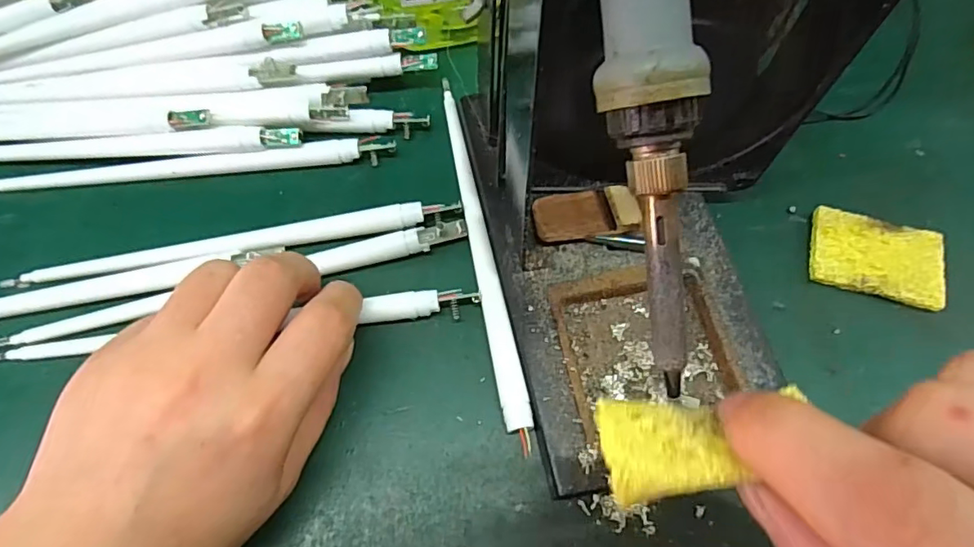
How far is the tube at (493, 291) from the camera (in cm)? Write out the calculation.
Endpoints: (450, 88), (526, 455)
Real span ≈ 17.5 cm
Span in the image = √((526 - 450)² + (455 - 88)²) = 375 px
Focal length ≈ 540 px
Depth = focal length × real span / span in the image = 540 × 17.5 / 375 = 25.2 cm
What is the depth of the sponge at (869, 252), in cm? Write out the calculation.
Endpoints: (809, 242), (945, 274)
Real span ≈ 6.4 cm
Span in the image = √((945 - 809)² + (274 - 242)²) = 140 px
Depth = focal length × real span / span in the image = 540 × 6.4 / 140 = 24.7 cm
